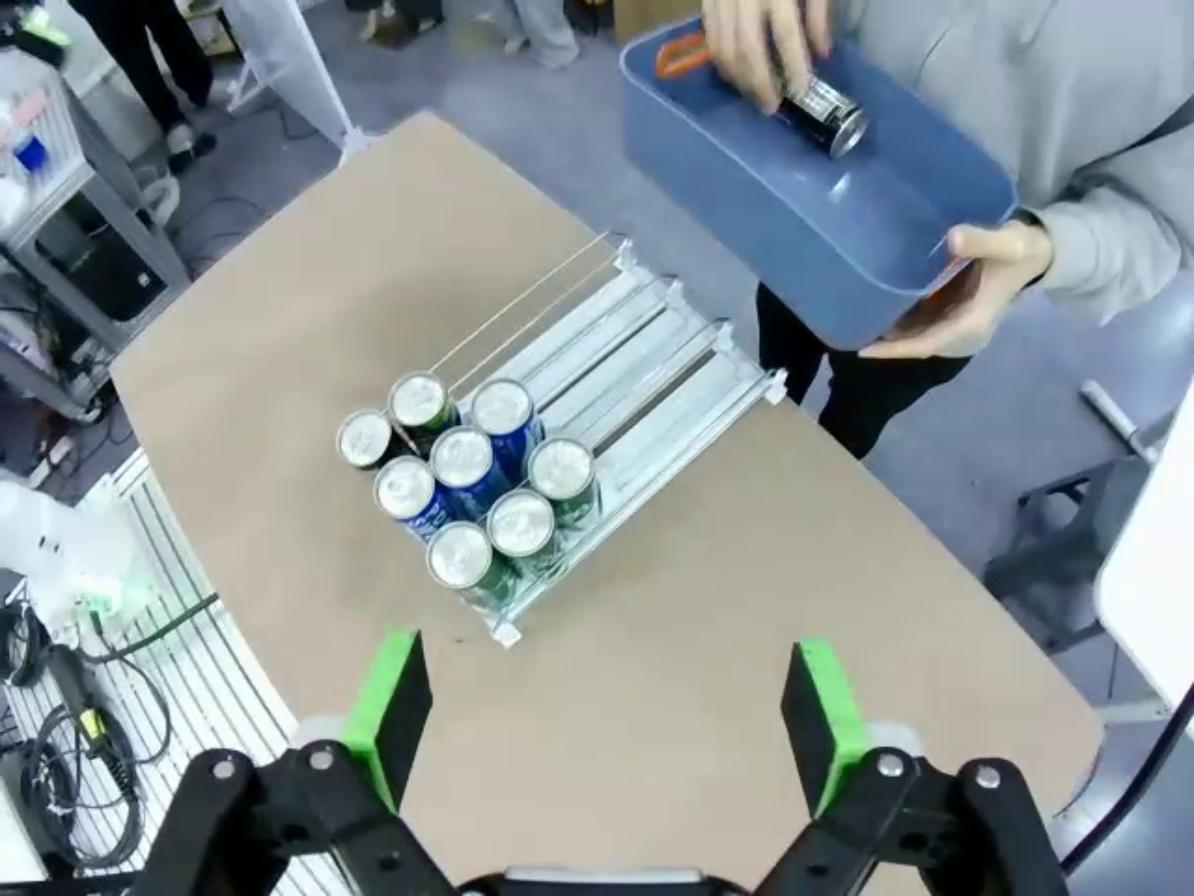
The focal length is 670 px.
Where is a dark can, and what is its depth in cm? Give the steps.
Position in the image: (504, 415)
Opposite edges: (492, 439), (536, 412)
Span in the image = √((536 - 492)² + (439 - 412)²) = 52 px
Physical span ≈ 4.2 cm
Distance from the camera = focal length · physical span / span in the image = 670 · 4.2 / 52 = 54.1 cm
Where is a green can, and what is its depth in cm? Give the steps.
Position in the image: (562, 467)
Opposite edges: (534, 487), (595, 477)
Span in the image = √((595 - 534)² + (487 - 477)²) = 62 px
Physical span ≈ 4.8 cm
Distance from the camera = focal length · physical span / span in the image = 670 · 4.8 / 62 = 51.9 cm
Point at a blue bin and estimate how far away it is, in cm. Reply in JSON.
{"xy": [760, 195], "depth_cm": 40.4}
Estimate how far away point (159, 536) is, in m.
0.816
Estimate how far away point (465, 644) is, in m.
0.618
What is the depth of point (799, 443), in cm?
66.4
